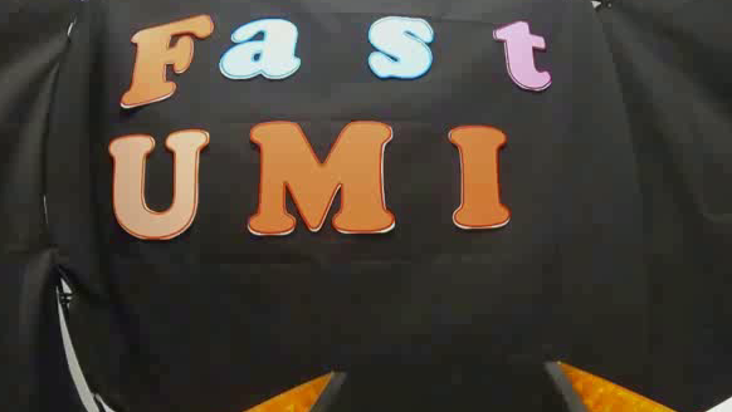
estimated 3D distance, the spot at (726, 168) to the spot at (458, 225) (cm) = 86.7
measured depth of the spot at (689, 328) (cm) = 94.5
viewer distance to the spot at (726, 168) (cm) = 87.8
